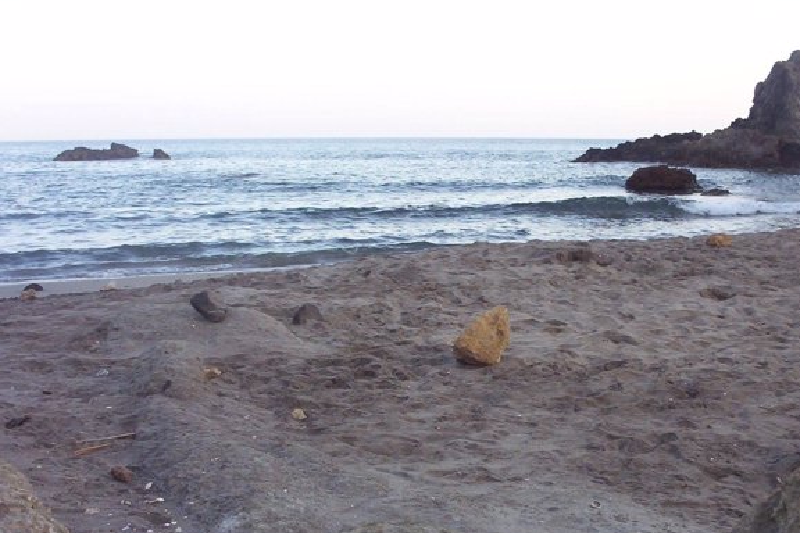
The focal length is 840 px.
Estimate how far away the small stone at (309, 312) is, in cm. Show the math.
Opposite edges: (291, 321), (322, 315)
Actual size ≈ 23.6 cm
Size in the image = sqrt((322 - 291)^2 + (321 - 315)^2) = 32 px
Distance = focal length * actual size / size in the image = 840 * 23.6 / 32 = 619.5 cm
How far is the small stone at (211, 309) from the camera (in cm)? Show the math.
Opposite edges: (193, 294), (224, 320)
Actual size ≈ 29.1 cm
Size in the image = sqrt((224 - 193)^2 + (320 - 294)^2) = 40 px
Distance = focal length * actual size / size in the image = 840 * 29.1 / 40 = 611.1 cm
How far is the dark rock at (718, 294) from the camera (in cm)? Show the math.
Opposite edges: (699, 291), (736, 295)
Actual size ≈ 33.5 cm
Size in the image = sqrt((736 - 699)^2 + (295 - 291)^2) = 37 px
Distance = focal length * actual size / size in the image = 840 * 33.5 / 37 = 760.5 cm
